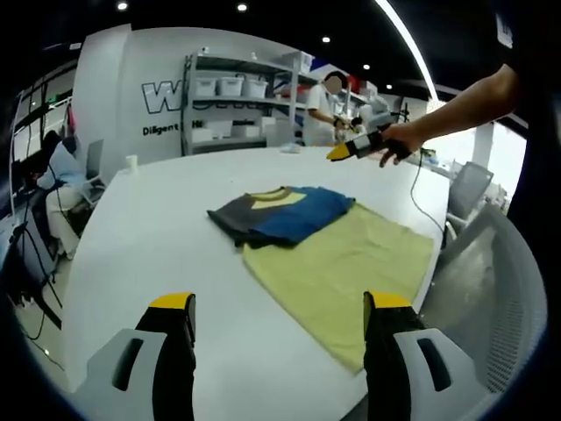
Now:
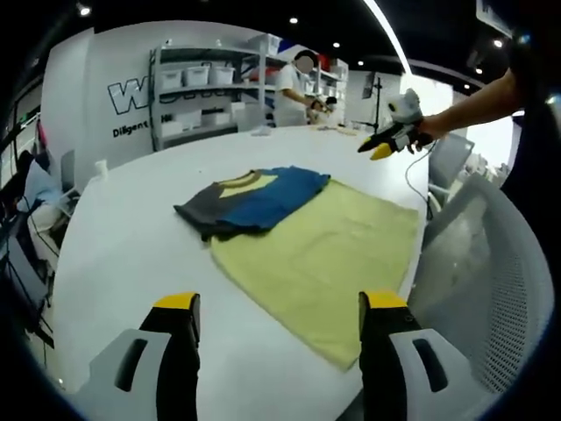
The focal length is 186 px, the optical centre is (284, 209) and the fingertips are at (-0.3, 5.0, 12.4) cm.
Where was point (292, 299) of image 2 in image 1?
[316, 308]
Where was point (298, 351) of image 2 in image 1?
[316, 354]
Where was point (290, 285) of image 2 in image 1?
[315, 295]
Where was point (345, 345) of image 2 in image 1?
[358, 349]
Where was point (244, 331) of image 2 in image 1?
[269, 332]
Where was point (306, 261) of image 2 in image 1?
[331, 275]
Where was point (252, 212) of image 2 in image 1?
[282, 226]
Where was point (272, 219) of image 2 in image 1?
[300, 234]
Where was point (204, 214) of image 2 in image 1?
[237, 222]
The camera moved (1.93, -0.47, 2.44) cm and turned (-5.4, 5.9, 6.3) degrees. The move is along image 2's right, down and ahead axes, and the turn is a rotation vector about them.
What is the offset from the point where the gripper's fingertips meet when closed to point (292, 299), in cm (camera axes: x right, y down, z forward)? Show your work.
In image 1: (316, 308)
Lens distortion: too large to triangulate
Estimated depth ~ 19.0 cm
Right of the camera ~ 0.9 cm
Down from the camera ~ 10.0 cm
Offset = (right, down, depth) - fingertips = (0.9, 10.0, 19.0) - (-0.3, 5.0, 12.4) = (1.2, 5.0, 6.6) cm
Between the fingers? no
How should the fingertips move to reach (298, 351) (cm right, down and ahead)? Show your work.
In image 1: (316, 354)
Lens distortion: too large to triangulate
Estimated depth ~ 13.9 cm
Right of the camera ~ 1.4 cm
Down from the camera ~ 13.4 cm
Offset = (right, down, depth) - fingertips = (1.4, 13.4, 13.9) - (-0.3, 5.0, 12.4) = (1.7, 8.4, 1.5) cm
Between the fingers? no
